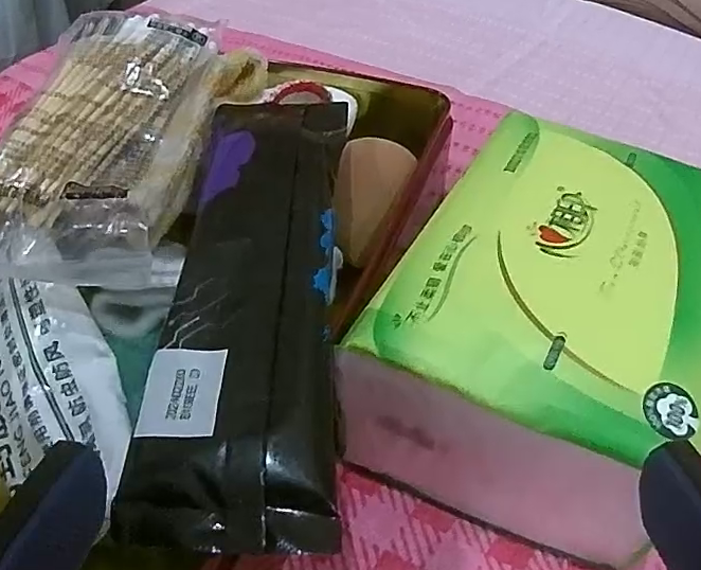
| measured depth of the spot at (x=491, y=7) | 468 millimeters |
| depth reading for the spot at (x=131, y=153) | 194 millimeters |
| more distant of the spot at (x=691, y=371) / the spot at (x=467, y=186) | the spot at (x=467, y=186) |
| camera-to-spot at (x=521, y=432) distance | 147 millimeters |
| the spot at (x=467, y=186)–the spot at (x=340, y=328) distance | 64 millimeters |
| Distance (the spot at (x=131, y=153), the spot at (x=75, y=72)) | 42 millimeters |
